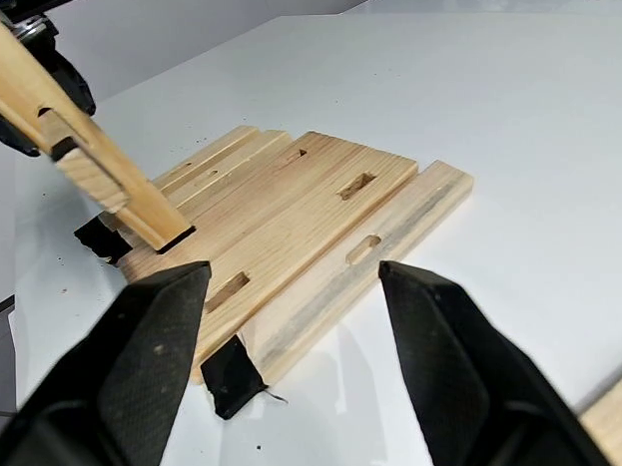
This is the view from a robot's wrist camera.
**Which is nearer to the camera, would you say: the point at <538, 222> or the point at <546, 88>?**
The point at <538, 222>.

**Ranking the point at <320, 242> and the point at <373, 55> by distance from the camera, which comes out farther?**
The point at <373, 55>.

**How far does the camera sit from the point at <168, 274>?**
0.083m.

